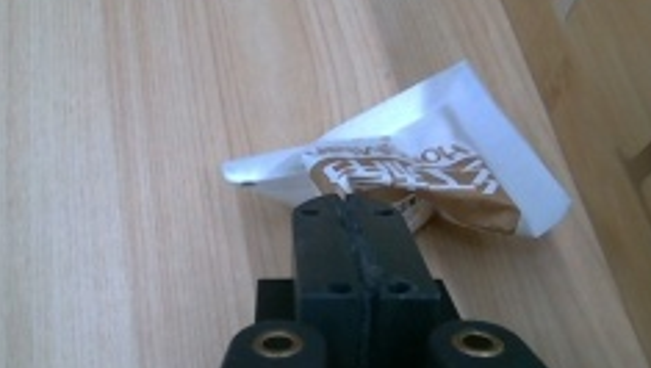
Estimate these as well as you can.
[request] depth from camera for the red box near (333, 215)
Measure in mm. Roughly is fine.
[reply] I don't see the red box anywhere in the frame.
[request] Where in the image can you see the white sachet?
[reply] (427, 164)
